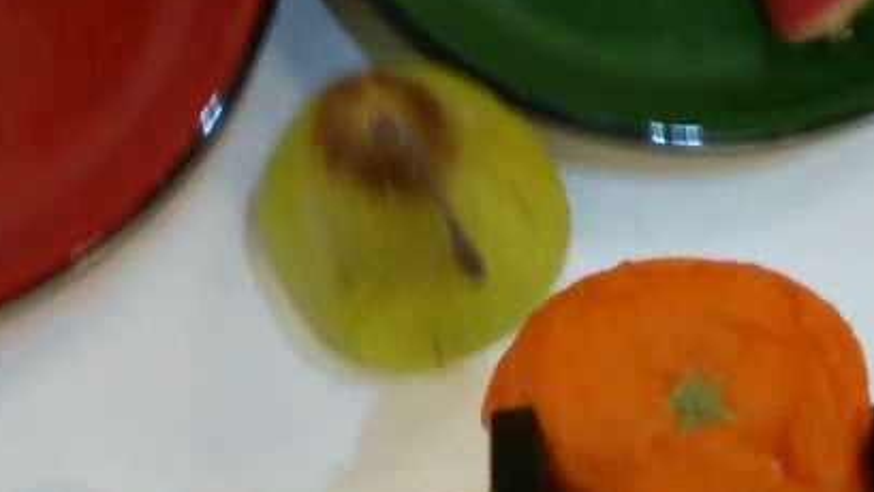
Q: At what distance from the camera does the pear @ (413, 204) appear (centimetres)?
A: Maybe 27 cm.
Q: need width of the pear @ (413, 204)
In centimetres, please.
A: My estimate is 7 cm.
